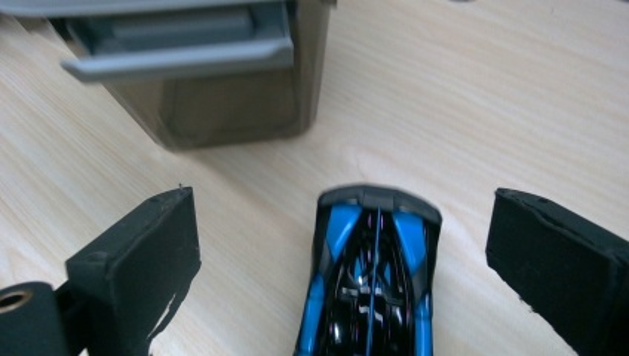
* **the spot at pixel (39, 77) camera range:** 0.282 m.
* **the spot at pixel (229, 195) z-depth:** 0.218 m.
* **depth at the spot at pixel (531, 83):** 0.275 m.
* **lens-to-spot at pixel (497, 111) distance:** 0.258 m.
